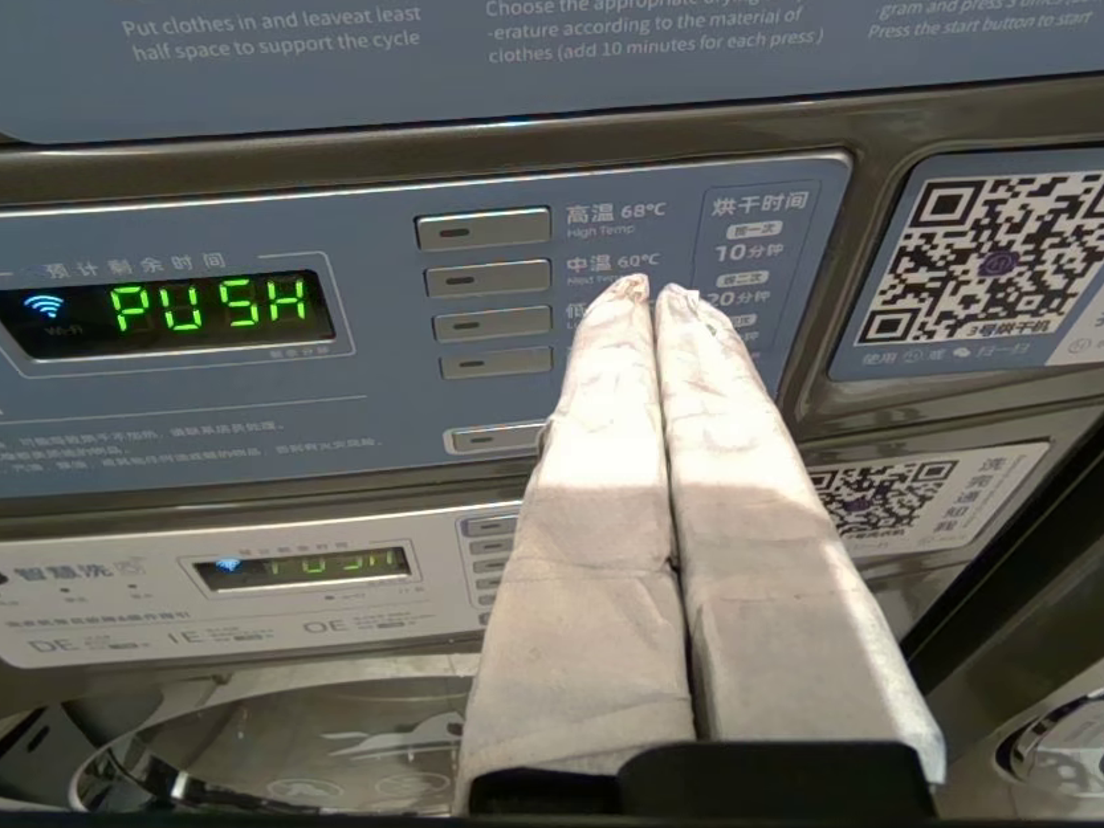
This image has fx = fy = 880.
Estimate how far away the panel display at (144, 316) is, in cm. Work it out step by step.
True size: about 6.9 cm
Edge pixels: (5, 325), (326, 305)
Size in pixels = sqrt((326 - 5)^2 + (325 - 305)^2) = 322 px
Depth = focal length * true size / size in pixels = 880 * 6.9 / 322 = 18.9 cm
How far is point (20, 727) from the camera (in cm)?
46.9
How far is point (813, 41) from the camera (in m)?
0.162
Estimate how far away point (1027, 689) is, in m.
0.594
